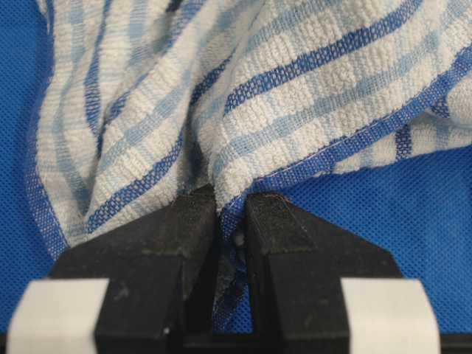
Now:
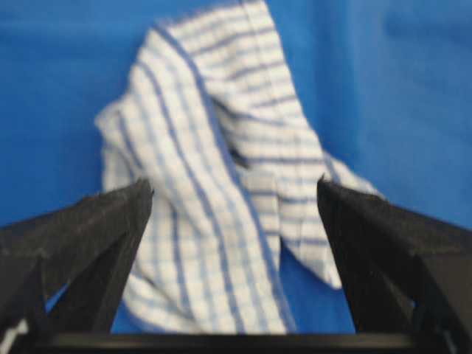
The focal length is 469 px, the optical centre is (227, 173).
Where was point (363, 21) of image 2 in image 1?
out of view
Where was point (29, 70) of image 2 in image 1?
out of view
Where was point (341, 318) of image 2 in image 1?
out of view
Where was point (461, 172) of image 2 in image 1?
out of view
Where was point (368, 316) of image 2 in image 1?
on the gripper
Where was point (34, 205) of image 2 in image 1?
out of view
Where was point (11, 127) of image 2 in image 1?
out of view
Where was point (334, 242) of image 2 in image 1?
on the gripper
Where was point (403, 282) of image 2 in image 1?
on the gripper
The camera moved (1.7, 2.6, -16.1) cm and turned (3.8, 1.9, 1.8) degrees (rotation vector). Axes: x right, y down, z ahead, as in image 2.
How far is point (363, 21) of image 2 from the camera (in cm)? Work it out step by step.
Same point in image 1: out of view, so can't triangulate
Estimated depth: about 37.6 cm
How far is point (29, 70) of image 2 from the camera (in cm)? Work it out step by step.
Same point in image 1: out of view, so can't triangulate
Estimated depth: about 34.7 cm
